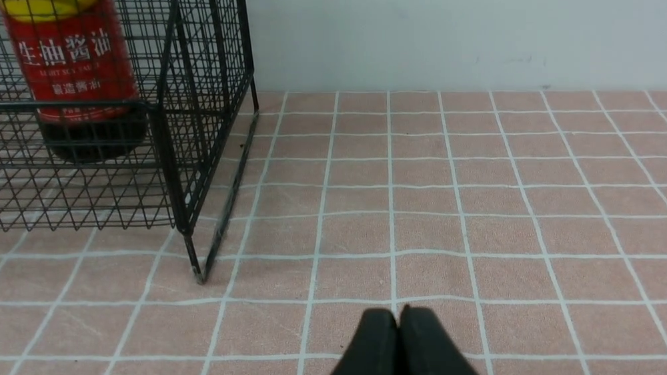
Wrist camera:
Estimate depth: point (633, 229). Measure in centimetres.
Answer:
40.2 centimeters.
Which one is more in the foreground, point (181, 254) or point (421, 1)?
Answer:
Point (181, 254).
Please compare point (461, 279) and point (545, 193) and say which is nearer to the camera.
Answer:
Point (461, 279).
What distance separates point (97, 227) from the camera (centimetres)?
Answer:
44.4 centimeters.
